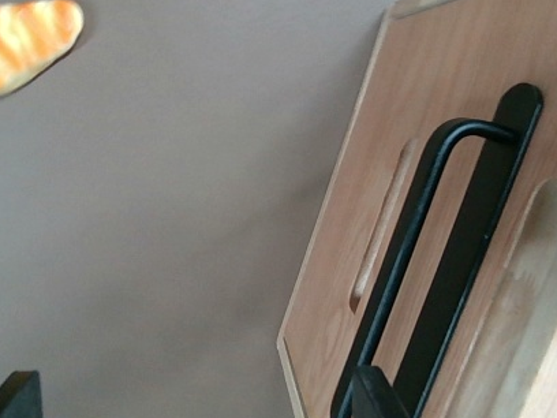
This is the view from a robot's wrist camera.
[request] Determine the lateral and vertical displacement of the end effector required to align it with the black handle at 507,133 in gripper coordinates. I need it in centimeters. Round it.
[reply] Move 13 centimeters right and 6 centimeters up.
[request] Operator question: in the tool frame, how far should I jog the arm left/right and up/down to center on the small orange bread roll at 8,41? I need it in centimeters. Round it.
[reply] Shift 16 centimeters left and 12 centimeters up.
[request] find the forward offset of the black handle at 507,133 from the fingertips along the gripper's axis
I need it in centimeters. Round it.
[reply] Around 7 centimeters to go.
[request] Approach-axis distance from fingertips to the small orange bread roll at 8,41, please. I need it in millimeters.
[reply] About 281 millimeters along the axis.
